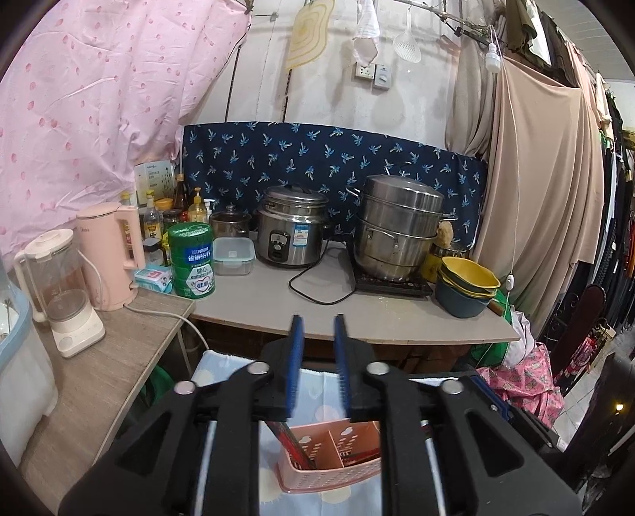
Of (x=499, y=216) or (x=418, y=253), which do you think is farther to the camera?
(x=499, y=216)

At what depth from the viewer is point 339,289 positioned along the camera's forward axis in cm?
78.6

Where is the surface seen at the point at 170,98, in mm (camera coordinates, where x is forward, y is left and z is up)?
(666, 573, 615)

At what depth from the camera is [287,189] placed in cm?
83.5

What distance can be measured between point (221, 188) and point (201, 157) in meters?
0.18

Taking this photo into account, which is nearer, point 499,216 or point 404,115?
point 499,216

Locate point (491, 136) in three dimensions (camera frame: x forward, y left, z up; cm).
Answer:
(83.3, -81.7, 57.2)

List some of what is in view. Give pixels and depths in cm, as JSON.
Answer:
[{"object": "pink basket", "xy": [330, 457], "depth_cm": 23.4}]

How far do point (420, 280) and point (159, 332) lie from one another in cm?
81.6

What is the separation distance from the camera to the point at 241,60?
856mm

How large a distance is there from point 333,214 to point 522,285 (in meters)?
1.12

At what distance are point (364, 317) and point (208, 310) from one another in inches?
16.69

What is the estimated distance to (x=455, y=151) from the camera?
993 mm

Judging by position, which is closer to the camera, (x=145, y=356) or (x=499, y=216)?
(x=145, y=356)

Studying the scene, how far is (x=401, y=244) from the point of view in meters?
0.71

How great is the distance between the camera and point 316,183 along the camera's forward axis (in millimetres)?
1011

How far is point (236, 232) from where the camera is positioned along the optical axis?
37.30 inches

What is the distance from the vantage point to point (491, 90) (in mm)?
726
